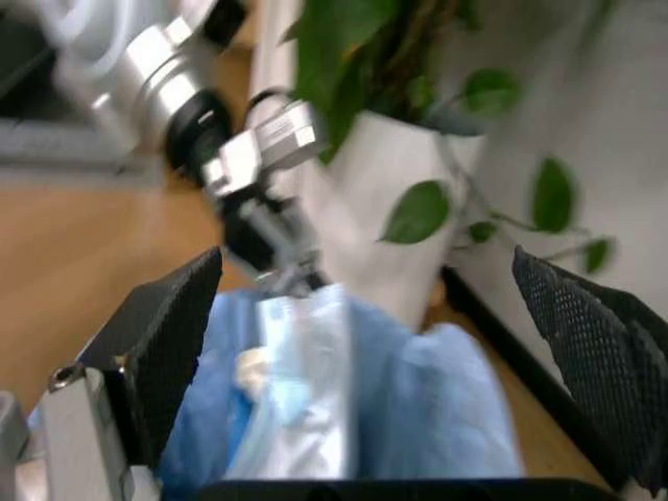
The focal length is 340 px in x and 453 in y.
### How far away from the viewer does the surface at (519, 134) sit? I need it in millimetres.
Its depth is about 792 mm.

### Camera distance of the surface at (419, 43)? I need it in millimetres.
Around 547 mm.

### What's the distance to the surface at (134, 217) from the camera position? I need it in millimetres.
Around 1039 mm.

